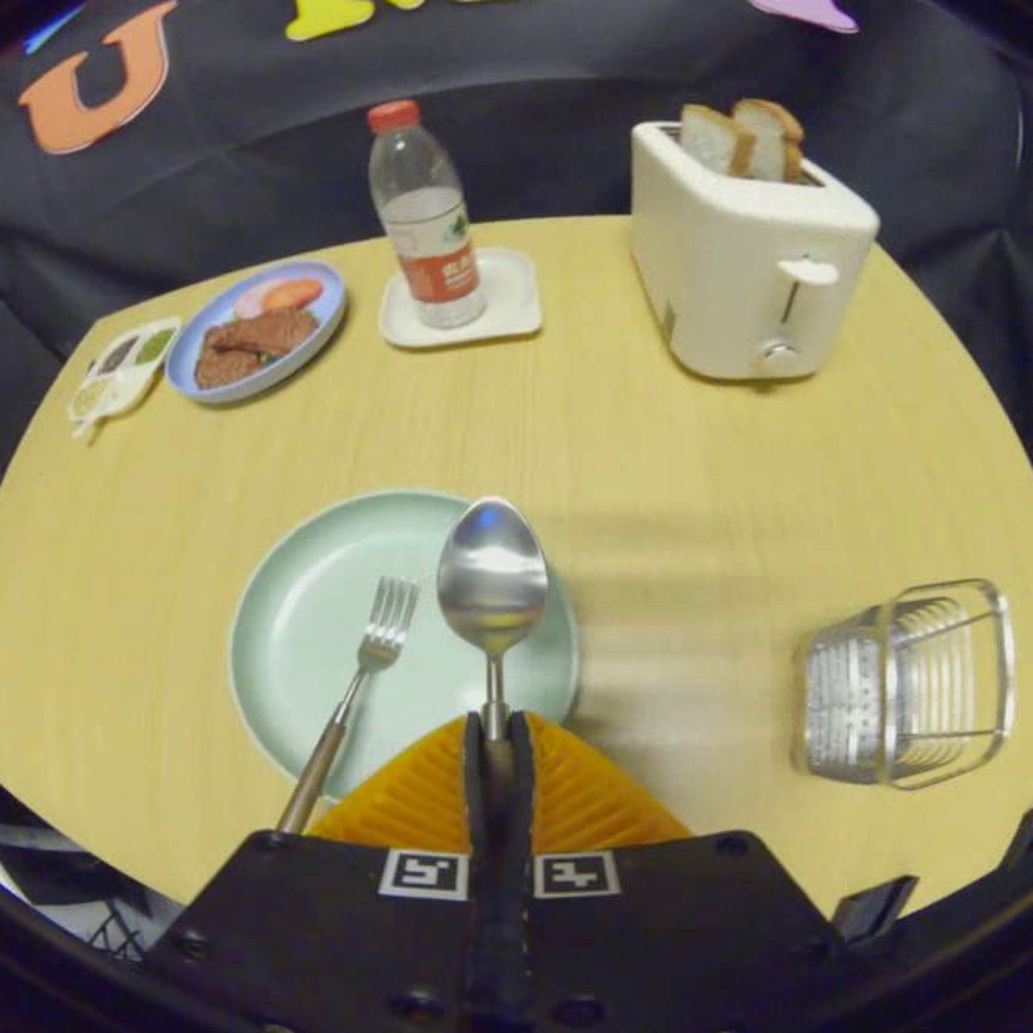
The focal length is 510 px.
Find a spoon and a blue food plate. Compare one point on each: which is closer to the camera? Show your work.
Spoon: at (490, 561), depth ≈ 16.1 cm
Blue food plate: at (296, 271), depth ≈ 46.4 cm
Depths: 16.1 < 46.4
Closer: spoon
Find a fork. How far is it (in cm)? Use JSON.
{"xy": [393, 608], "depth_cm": 28.3}
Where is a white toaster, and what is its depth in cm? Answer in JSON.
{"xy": [748, 243], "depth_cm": 22.4}
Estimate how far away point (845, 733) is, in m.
0.160
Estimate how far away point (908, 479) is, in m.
0.287
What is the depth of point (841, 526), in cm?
27.8
